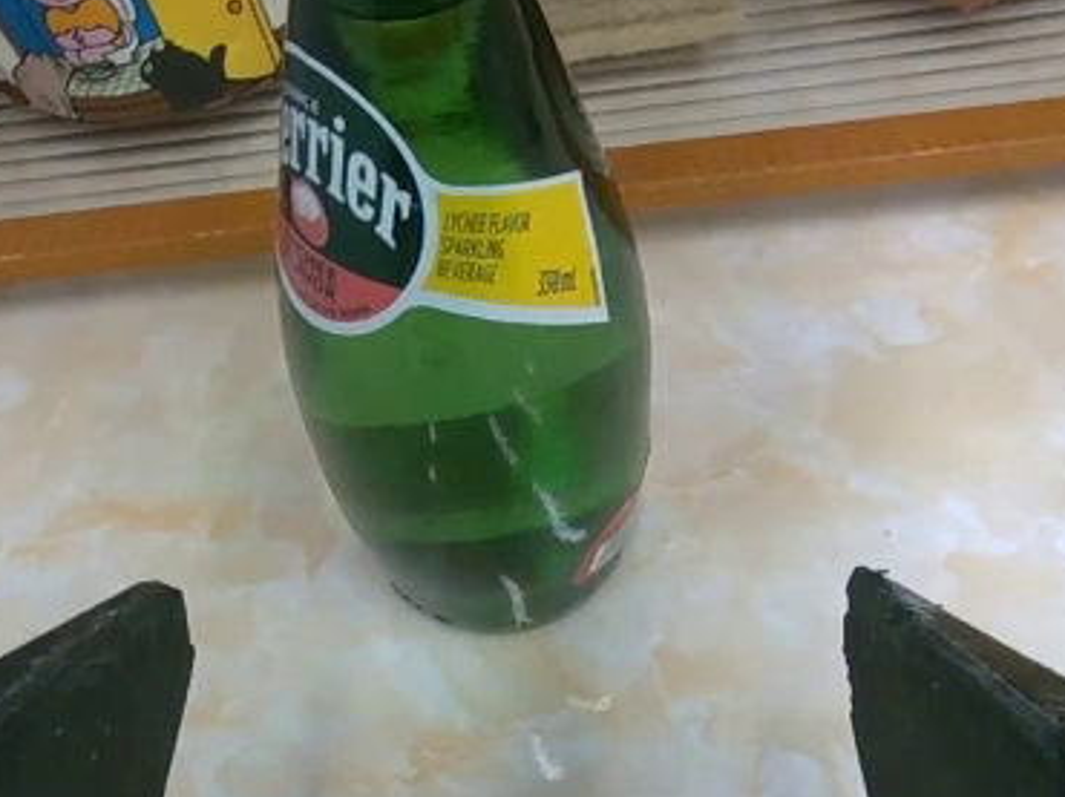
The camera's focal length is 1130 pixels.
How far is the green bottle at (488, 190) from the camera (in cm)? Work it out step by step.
True span ~ 5.1 cm
Edge pixels: (281, 208), (611, 180)
Apparent span = sqrt((611 - 281)**2 + (208 - 180)**2) = 331 px
Distance = focal length * true span / apparent span = 1130 * 5.1 / 331 = 17.4 cm
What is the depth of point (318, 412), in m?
0.20
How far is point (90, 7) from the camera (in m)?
0.31
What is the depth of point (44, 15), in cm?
31.1
